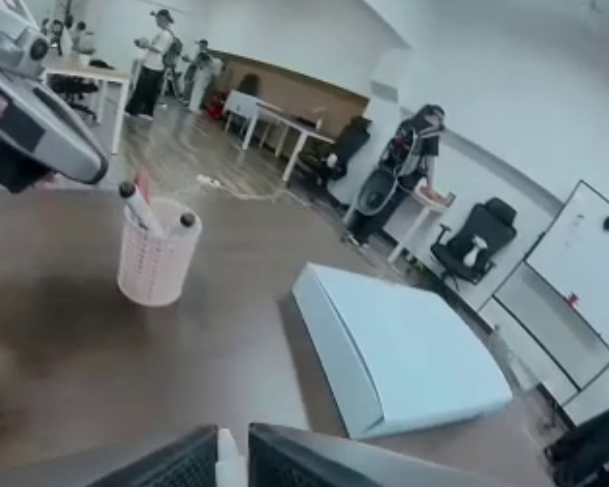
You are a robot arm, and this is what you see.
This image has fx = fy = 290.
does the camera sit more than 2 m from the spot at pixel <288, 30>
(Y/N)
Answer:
Y
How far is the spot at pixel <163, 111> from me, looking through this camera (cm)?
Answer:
469.7 cm
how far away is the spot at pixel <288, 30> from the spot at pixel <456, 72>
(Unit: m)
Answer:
3.093 m
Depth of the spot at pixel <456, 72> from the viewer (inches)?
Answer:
119.9 in
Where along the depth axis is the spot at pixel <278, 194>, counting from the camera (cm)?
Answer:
337.7 cm
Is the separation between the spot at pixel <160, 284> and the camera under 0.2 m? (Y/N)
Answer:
N
